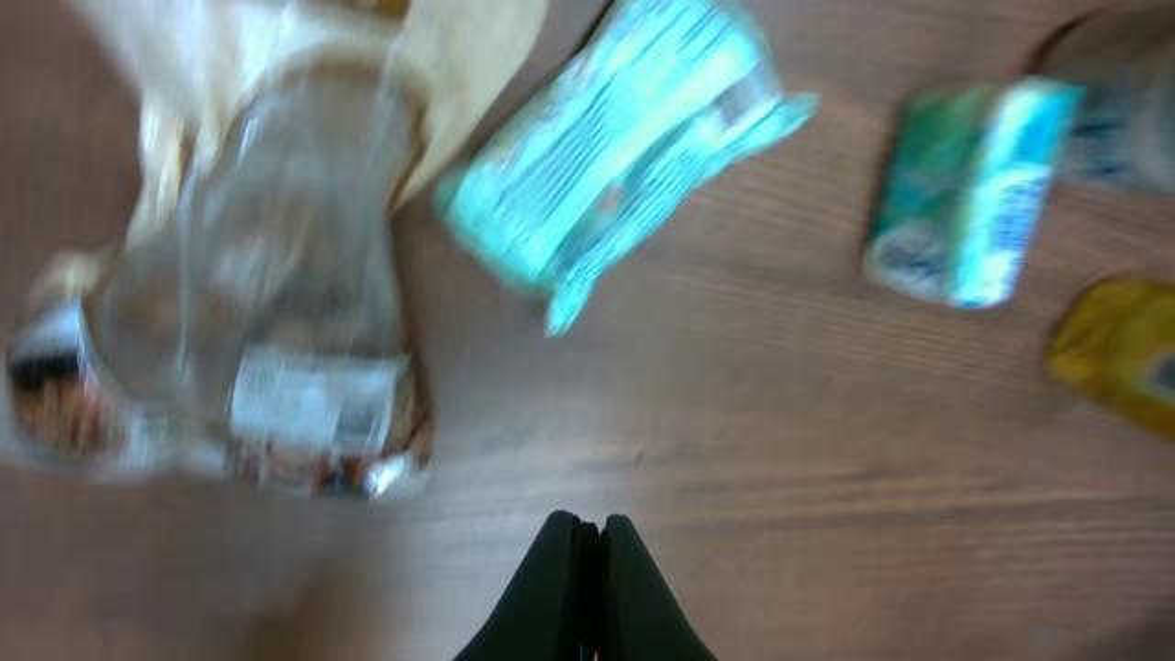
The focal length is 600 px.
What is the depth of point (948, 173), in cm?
21.5
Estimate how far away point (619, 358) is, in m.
0.26
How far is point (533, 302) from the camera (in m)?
0.24
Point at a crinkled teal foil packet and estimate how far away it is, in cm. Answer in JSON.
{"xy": [667, 103], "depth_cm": 19.8}
